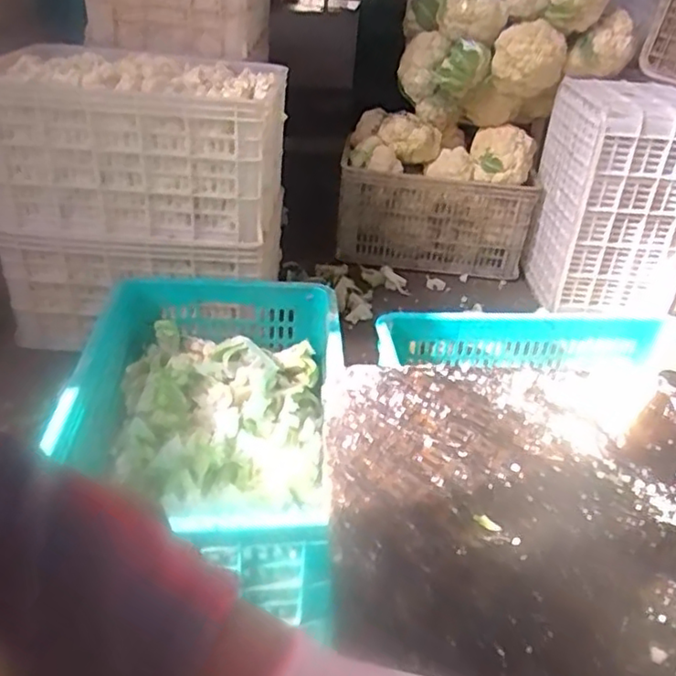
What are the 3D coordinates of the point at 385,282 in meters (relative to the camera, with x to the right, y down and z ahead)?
(0.122, -0.144, 1.693)

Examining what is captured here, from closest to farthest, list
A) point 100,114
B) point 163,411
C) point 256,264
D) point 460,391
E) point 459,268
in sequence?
point 460,391
point 163,411
point 100,114
point 256,264
point 459,268

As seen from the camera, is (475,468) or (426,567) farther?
(475,468)

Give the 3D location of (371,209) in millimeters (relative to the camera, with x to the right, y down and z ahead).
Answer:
(88, -338, 1712)

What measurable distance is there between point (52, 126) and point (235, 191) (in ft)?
1.027

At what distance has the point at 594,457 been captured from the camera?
2.098 ft

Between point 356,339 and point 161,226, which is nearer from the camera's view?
point 161,226

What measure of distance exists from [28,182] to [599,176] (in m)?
1.158

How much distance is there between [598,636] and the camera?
18.62 inches

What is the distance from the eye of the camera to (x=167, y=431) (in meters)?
0.992

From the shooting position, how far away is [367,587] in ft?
1.663

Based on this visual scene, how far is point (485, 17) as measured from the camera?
1.599 meters

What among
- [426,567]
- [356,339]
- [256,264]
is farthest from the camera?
[356,339]

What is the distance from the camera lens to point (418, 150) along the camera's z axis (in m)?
1.686

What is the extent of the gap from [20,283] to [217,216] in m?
0.421

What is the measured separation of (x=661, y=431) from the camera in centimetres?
67.4

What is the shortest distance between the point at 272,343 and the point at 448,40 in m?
1.022

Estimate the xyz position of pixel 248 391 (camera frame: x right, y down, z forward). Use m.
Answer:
(-0.145, 0.086, 1.049)

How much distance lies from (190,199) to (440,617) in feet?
2.950

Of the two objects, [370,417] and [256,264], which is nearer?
[370,417]

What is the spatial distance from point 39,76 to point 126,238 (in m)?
0.299

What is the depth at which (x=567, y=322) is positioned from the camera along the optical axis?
107.4 centimetres

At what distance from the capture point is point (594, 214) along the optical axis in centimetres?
147.6
